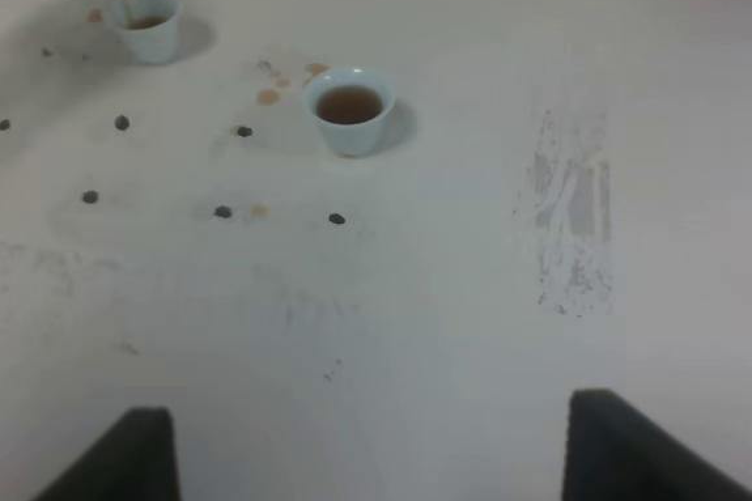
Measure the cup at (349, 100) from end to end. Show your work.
Actual size ≈ 5.7 cm
Opposite edges: (330, 69), (376, 144)
Apparent size = √((376 − 330)² + (144 − 69)²) = 88 px
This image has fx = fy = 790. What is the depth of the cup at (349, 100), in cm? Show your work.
Distance = focal length × actual size / apparent size = 790 × 5.7 / 88 = 51.2 cm
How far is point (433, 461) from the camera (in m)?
0.383
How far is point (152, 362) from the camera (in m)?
0.431
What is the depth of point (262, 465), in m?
0.388
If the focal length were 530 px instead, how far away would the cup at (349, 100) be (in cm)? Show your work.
Distance = focal length × actual size / apparent size = 530 × 5.7 / 88 = 34.3 cm
